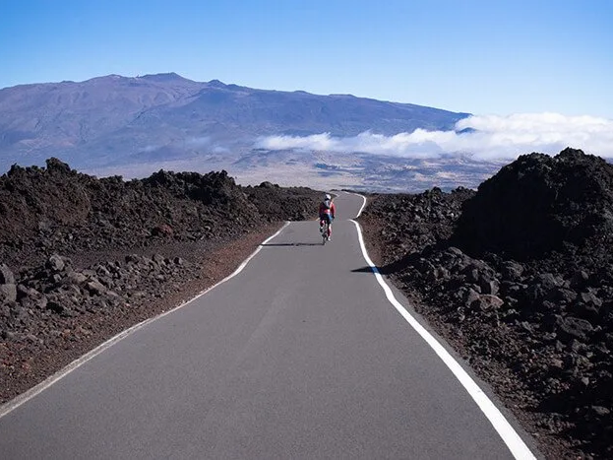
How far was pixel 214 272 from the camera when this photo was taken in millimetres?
18329

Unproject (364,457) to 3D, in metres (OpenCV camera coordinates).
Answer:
(0.44, 1.72, 5.39)

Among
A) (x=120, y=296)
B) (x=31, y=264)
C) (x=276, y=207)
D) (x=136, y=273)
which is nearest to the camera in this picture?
(x=120, y=296)

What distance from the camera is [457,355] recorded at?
28.9 feet

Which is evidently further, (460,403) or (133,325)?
(133,325)

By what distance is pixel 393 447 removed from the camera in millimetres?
5574

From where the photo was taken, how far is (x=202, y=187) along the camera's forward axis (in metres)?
35.5

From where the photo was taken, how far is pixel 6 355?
8972 mm

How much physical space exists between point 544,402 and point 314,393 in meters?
2.24

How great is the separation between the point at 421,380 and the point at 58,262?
9635 mm

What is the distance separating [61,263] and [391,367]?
9.09 m

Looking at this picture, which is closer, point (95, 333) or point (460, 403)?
point (460, 403)

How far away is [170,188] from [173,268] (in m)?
18.3

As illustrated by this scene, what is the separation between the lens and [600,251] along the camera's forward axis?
14.8 meters

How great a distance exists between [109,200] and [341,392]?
2151 centimetres

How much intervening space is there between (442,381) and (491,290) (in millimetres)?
5522

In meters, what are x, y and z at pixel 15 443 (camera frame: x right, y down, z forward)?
(-2.35, 1.73, 5.79)

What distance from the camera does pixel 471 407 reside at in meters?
6.60

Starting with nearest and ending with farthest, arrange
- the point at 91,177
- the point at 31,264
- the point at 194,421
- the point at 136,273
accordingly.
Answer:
the point at 194,421 < the point at 136,273 < the point at 31,264 < the point at 91,177

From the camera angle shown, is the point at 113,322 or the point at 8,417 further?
the point at 113,322

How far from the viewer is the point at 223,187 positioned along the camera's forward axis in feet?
115

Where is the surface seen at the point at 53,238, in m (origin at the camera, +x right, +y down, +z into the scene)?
(-7.89, 0.28, 22.36)

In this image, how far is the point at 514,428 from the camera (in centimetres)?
605
